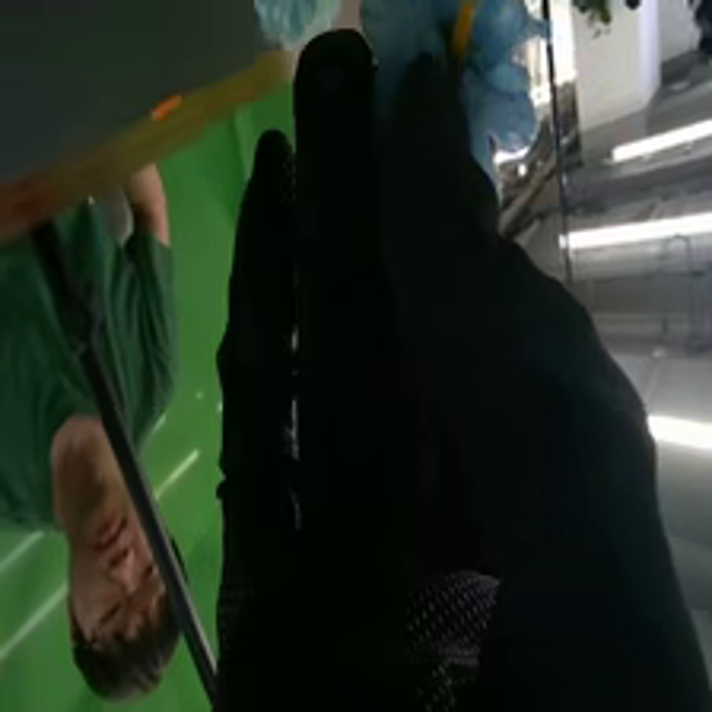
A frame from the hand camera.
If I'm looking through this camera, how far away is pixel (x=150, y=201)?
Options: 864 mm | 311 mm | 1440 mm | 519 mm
864 mm
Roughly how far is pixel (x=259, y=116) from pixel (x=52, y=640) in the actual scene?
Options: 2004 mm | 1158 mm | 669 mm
1158 mm
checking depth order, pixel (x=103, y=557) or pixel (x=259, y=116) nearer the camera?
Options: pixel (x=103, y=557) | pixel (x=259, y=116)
pixel (x=103, y=557)
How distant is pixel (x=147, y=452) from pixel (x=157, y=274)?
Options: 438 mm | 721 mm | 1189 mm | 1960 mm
438 mm
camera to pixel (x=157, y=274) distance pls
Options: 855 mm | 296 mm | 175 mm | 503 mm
855 mm
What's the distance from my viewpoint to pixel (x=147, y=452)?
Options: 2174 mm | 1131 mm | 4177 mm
1131 mm
